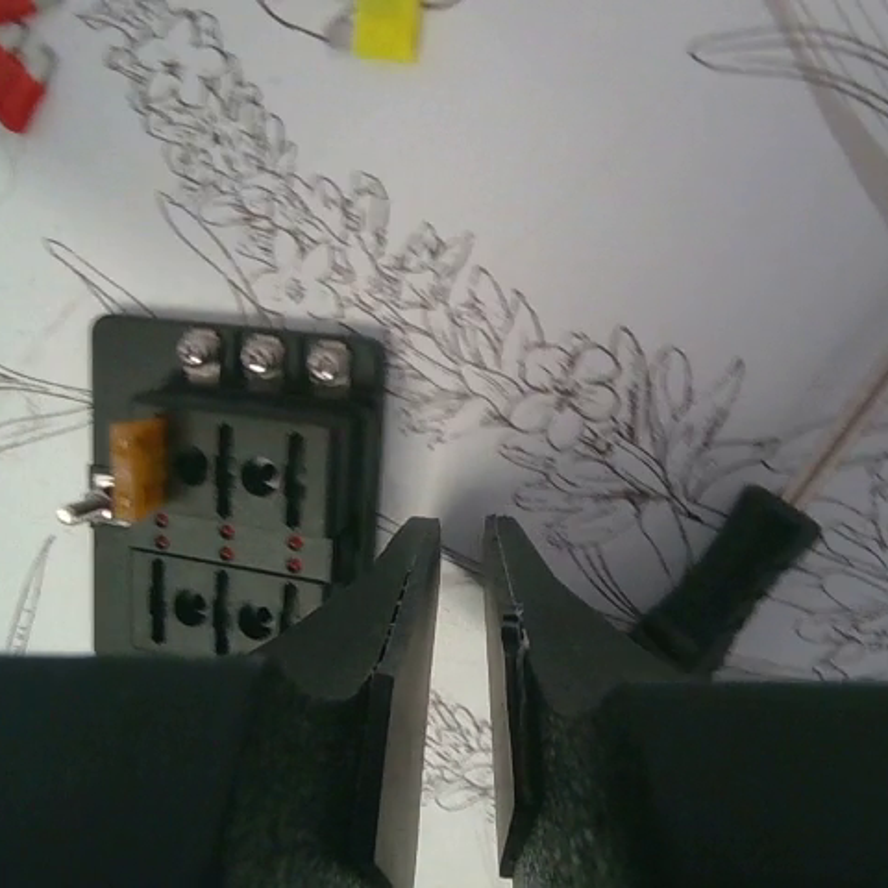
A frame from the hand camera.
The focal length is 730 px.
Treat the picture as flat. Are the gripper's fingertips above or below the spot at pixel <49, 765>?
above
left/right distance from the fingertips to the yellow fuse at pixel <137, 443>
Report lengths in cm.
left 5.7 centimetres
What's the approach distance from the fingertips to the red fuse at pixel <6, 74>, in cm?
8.6 centimetres
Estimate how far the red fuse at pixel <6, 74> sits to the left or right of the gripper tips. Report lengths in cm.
left 9.9 centimetres
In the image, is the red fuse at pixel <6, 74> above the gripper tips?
yes
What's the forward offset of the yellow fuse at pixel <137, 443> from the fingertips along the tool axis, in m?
0.007 metres
